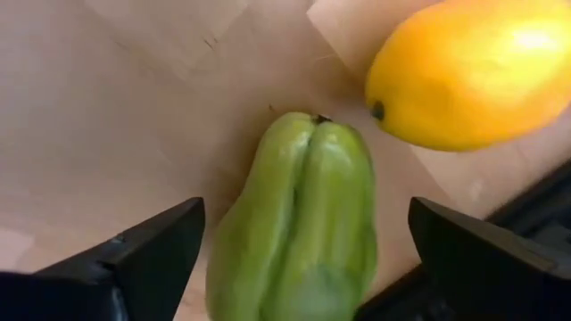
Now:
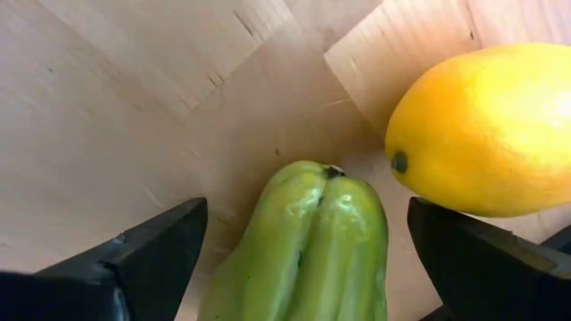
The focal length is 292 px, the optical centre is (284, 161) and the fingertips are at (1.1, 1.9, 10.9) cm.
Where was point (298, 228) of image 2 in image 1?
[291, 167]
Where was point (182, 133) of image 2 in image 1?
[184, 93]
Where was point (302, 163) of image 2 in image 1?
[293, 113]
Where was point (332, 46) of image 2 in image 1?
[314, 4]
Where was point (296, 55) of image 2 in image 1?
[282, 14]
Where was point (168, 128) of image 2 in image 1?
[170, 90]
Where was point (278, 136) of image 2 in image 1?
[271, 93]
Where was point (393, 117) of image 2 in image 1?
[372, 67]
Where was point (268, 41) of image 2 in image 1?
[255, 1]
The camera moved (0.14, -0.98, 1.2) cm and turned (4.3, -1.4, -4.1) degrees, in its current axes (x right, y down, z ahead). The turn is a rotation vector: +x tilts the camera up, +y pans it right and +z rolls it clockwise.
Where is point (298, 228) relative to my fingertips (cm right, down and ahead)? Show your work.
Same point in image 1: (291, 167)
Lens distortion: small
Without the rotation = (291, 167) rotated by (-4.3, 1.4, 4.1) degrees = (297, 190)
Parallax in y = 190 - 228 = -38 px
Pixels from centre = 190 - 161 = 29 px
Depth = (focal length * move down - pixels from centre * move ahead) / parallax = (292 * (-0.98) - 29 * 1.2) / (-38) = (-286.16 - 34.8) / (-38) = -320.96 / (-38) = 8.4 cm
Right of the camera = (x - centre x) * depth / focal length = (298 - 284) * 8.4 / 292 = 0.4 cm
Down from the camera = (y - centre y) * depth / focal length = (228 - 161) * 8.4 / 292 = 1.9 cm
Offset = (right, down, depth) - fingertips = (0.4, 1.9, 8.4) - (1.1, 1.9, 10.9) = (-0.7, 0.0, -2.5) cm
If I closed now, would that point be between the fingertips? yes
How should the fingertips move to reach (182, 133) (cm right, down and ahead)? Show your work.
Same point in image 1: (184, 93)
Lens distortion: small
Without the rotation = (184, 93) rotated by (-4.3, 1.4, 4.1) degrees = (198, 110)
Parallax in y = 110 - 133 = -23 px
Pixels from centre = 110 - 161 = -51 px
Depth = (focal length * move down - pixels from centre * move ahead) / parallax = (292 * (-0.98) - (-51) * 1.2) / (-23) = (-286.16 - (-61.2)) / (-23) = -224.96 / (-23) = 9.8 cm
Right of the camera = (x - centre x) * depth / focal length = (182 - 284) * 9.8 / 292 = -3.4 cm
Down from the camera = (y - centre y) * depth / focal length = (133 - 161) * 9.8 / 292 = -0.9 cm
Offset = (right, down, depth) - fingertips = (-3.4, -0.9, 9.8) - (1.1, 1.9, 10.9) = (-4.5, -2.8, -1.1) cm
If I closed now, would that point be between the fingertips? no
